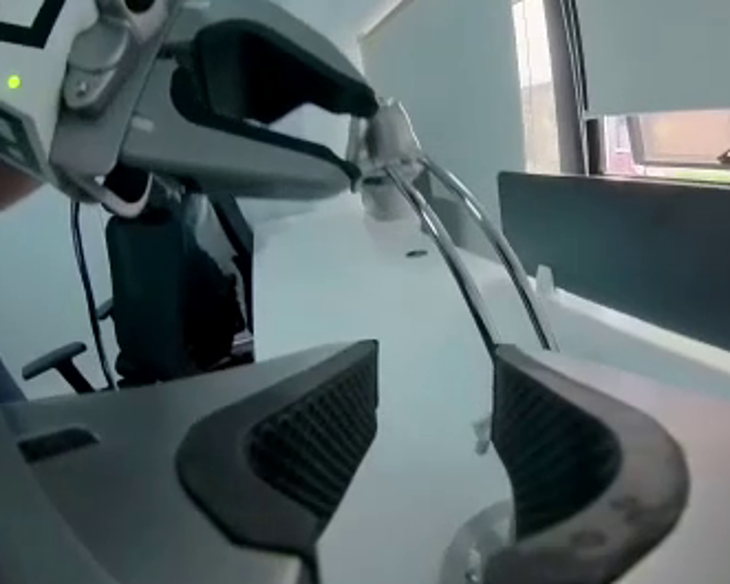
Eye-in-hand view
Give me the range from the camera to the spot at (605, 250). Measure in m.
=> 0.470 metres
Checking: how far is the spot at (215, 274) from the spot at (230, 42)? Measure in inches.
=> 54.4 inches
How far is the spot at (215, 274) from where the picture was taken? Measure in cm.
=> 140.5 centimetres
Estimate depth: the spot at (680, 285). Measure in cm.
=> 36.1 centimetres
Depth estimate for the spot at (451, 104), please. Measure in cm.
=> 102.2 centimetres
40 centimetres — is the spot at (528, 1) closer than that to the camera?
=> No
